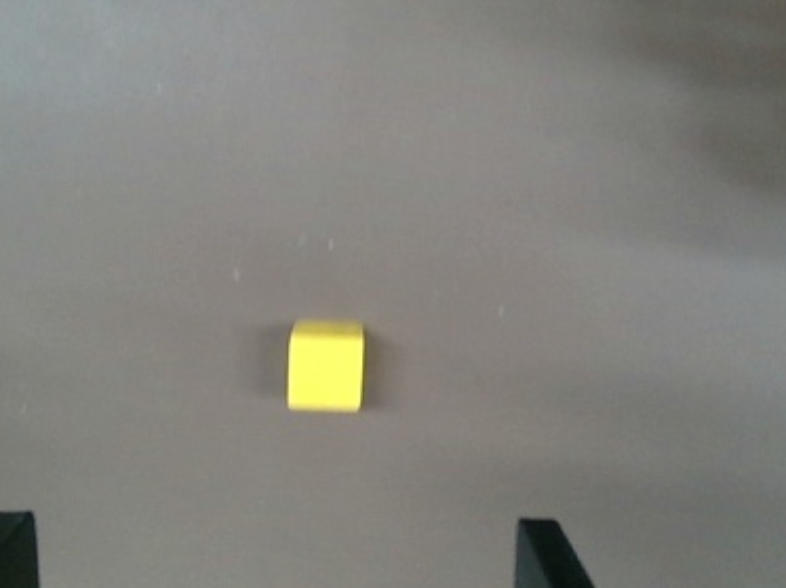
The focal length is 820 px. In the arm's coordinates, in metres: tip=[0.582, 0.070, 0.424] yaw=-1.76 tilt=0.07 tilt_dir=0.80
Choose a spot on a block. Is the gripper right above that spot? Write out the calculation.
Block: pixel (327, 367)
Where the gripper would land: (354, 278)
Offset right in the picture ~ -0.017 m
Offset up in the picture ~ -0.054 m
Picture right, in the arm's axes = (cos(yaw), sin(yaw)) = (cos(-1.76), sin(-1.76)) = (-0.188, -0.982)
Picture up, in the arm's axes = (-sin(yaw), cos(yaw)) = (0.982, -0.188)
Move = offset right * picture right + offset up * picture up = -0.017 * (-0.188, -0.982) + (-0.054) * (0.982, -0.188) = (-0.050, 0.027) m
New position = tip + move = (0.582, 0.070) + (-0.050, 0.027) = (0.532, 0.097) m
Length of the move = sqrt((-0.050)**2 + 0.027**2) = 0.057 m
Lined up (within 0.02 m)? 0.057 >= 0.02, so no
